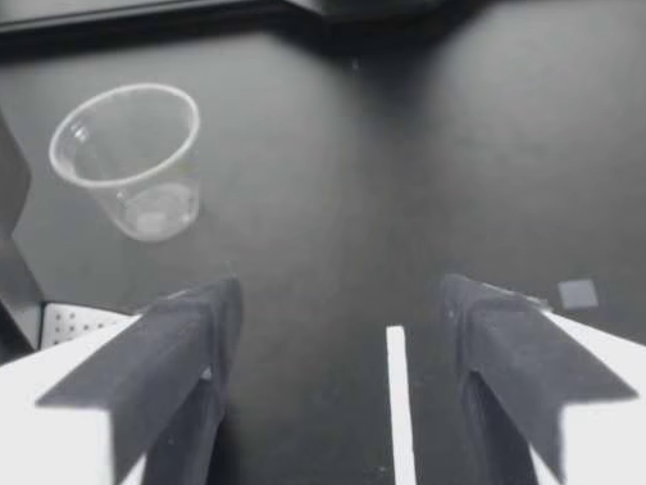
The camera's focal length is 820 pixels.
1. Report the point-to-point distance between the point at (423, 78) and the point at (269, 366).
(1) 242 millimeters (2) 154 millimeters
(1) 242 millimeters
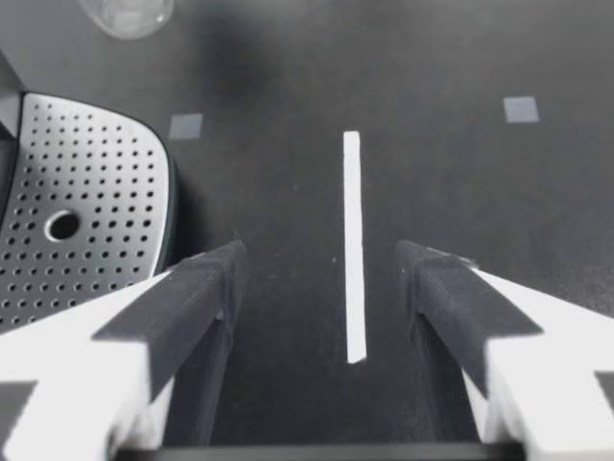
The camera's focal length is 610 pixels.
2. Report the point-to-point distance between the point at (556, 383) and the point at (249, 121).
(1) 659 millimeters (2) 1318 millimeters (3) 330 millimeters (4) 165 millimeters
(3) 330 millimeters
